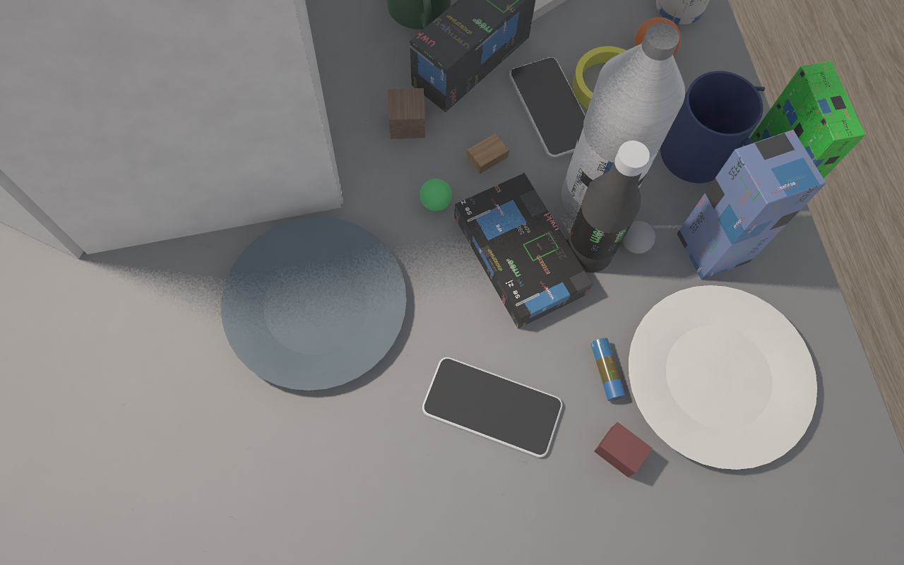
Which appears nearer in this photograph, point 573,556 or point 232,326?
point 573,556

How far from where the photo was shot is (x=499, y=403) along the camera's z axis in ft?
2.939

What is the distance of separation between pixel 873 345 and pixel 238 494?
145.6 centimetres

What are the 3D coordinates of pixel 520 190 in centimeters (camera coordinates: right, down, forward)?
(8.4, -11.2, 96.3)

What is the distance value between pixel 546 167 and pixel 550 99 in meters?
0.099

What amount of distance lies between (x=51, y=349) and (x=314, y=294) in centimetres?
30.8

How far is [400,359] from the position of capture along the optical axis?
3.019 feet

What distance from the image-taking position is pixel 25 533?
841 millimetres

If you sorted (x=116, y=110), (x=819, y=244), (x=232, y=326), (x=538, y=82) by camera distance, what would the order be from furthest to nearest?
(x=538, y=82) > (x=819, y=244) > (x=232, y=326) > (x=116, y=110)

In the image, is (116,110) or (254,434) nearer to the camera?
(116,110)

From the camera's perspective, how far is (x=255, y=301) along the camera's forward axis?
3.063 ft

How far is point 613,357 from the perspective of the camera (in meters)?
0.910

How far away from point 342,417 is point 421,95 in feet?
1.354

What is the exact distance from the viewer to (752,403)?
35.71 inches

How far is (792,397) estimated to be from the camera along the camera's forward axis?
0.904 metres

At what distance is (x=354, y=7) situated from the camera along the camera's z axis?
110.3 centimetres

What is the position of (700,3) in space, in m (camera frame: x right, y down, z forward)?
(0.335, -0.375, 1.064)
